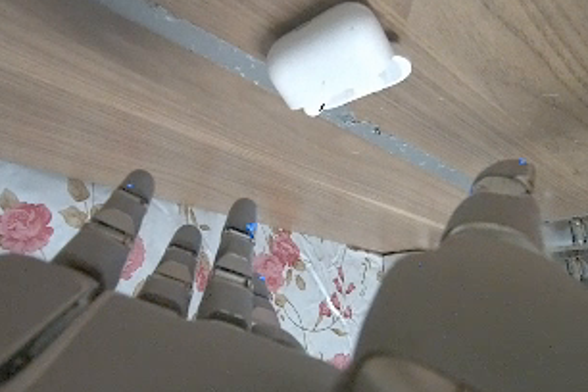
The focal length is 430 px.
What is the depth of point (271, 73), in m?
0.211
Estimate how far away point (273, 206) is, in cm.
49.8
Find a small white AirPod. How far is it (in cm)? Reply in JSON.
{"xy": [331, 62], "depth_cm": 19.3}
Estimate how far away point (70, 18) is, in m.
0.204
